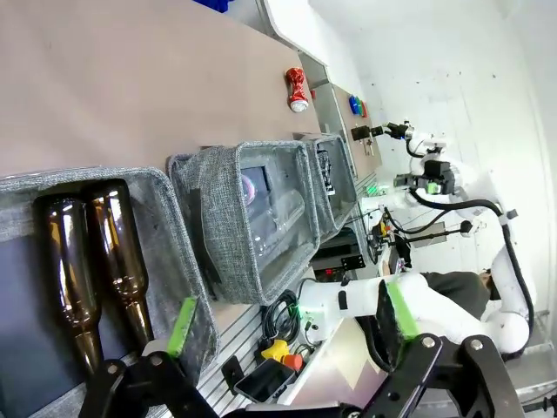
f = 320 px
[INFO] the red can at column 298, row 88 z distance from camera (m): 0.84
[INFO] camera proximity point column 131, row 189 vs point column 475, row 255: point column 131, row 189
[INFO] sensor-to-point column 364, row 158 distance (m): 2.20
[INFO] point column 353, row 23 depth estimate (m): 3.11
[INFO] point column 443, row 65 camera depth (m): 2.86
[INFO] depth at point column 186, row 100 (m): 0.48
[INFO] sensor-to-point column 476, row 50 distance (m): 2.61
